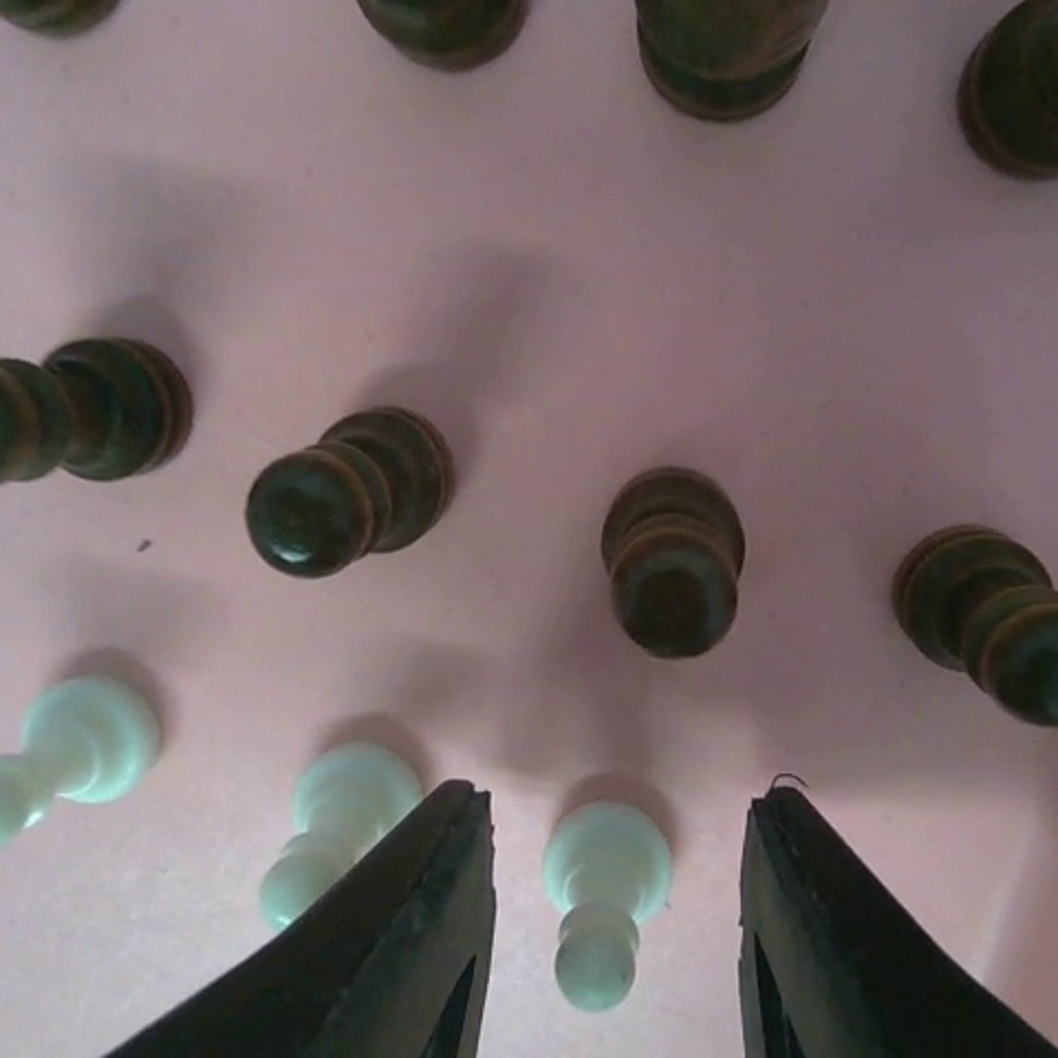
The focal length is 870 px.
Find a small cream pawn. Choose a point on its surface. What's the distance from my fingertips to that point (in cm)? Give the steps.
Where the fingertips would meet: pixel (625, 833), depth ≈ 9.5 cm
Small cream pawn: pixel (358, 792), depth ≈ 10.0 cm
Ahead = object depth - fingertip depth = 10.0 - 9.5 = 0.5 cm
Right of the fingertips ≈ -3.1 cm
Down from the fingertips ≈ -0.3 cm
Straight-line distance = sqrt(ahead^2 + right^2 + down^2) = sqrt(0.5^2 + (-3.1)^2 + (-0.3)^2) = 3.2 cm
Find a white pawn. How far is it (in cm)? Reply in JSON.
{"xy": [89, 732], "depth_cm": 10.0}
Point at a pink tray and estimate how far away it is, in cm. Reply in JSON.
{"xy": [799, 303], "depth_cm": 9.3}
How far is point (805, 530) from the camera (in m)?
0.097
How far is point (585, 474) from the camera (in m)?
0.098
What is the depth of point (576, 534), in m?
0.099
